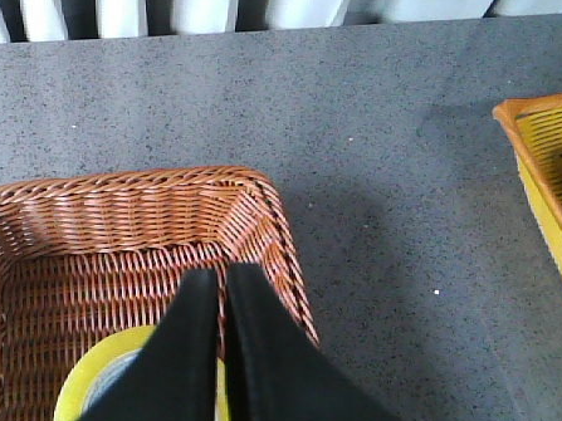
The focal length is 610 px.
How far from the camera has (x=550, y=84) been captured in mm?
672

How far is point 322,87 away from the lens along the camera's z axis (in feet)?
2.05

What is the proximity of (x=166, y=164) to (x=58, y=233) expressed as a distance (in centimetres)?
12.3

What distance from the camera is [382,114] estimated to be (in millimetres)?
620

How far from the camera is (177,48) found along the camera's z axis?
2.032ft

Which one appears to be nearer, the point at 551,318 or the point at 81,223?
the point at 81,223

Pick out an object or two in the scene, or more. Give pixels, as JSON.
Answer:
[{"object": "tape", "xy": [82, 405]}]

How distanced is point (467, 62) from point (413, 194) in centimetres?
19.4

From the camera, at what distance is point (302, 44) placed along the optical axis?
0.65 metres

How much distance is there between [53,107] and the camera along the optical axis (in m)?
0.55

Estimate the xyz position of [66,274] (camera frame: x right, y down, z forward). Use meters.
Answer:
(-0.163, 0.049, 0.465)

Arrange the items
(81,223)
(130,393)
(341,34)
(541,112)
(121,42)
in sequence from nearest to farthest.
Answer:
(130,393) < (81,223) < (541,112) < (121,42) < (341,34)

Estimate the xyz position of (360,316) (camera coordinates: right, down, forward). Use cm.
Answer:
(6.2, 8.2, 50.5)

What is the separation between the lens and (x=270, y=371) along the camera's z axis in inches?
3.03

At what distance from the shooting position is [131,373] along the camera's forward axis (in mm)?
76

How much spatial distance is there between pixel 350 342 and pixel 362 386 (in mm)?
33

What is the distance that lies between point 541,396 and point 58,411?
34.7 centimetres

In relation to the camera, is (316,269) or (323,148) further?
(323,148)
